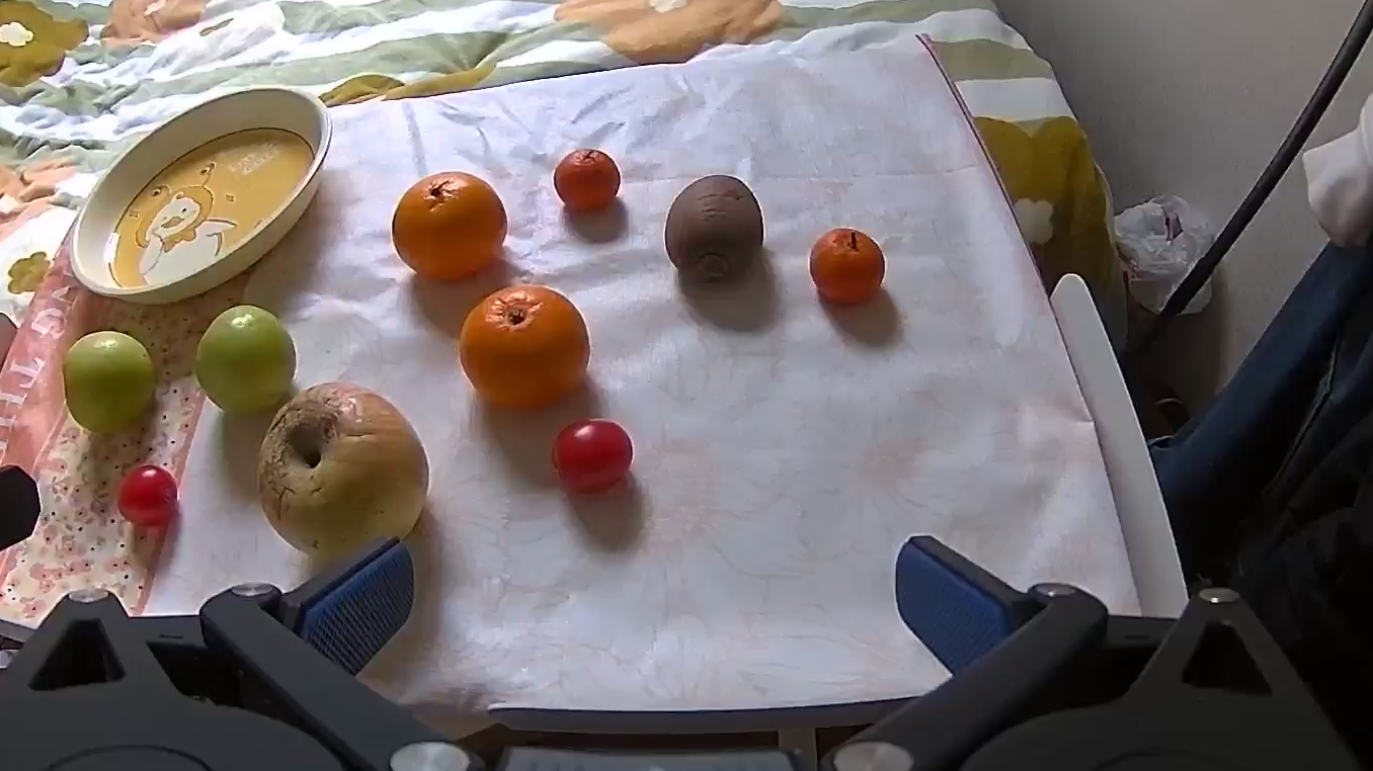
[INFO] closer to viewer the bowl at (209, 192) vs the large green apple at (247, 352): the large green apple
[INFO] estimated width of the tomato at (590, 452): 3.3 centimetres
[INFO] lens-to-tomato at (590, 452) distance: 30.9 centimetres
